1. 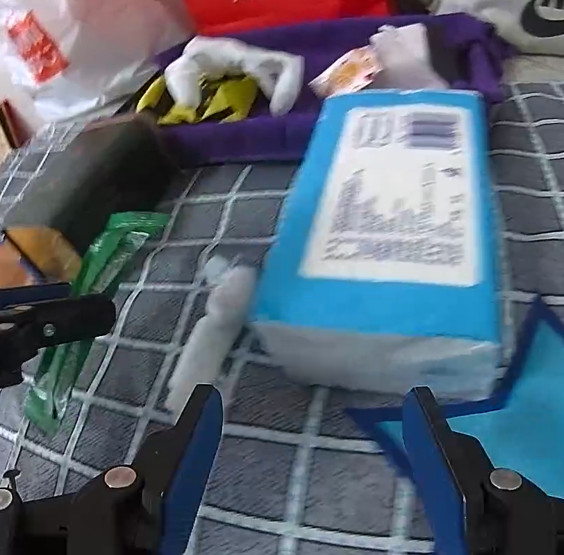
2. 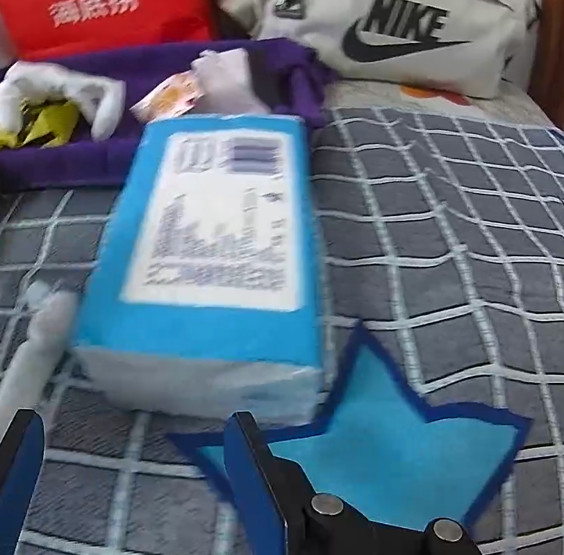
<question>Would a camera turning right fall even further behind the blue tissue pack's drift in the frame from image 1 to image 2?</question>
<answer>yes</answer>
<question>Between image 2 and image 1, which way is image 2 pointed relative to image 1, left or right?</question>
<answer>right</answer>
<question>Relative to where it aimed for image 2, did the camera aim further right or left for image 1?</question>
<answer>left</answer>
